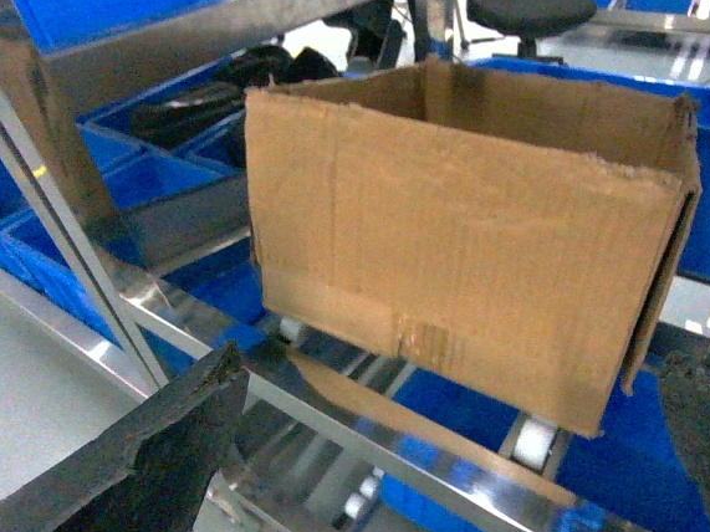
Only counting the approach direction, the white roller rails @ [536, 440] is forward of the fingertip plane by 16.5 cm.
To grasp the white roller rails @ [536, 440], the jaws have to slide right.
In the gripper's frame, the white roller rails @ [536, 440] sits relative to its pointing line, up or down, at 23.2 cm down.
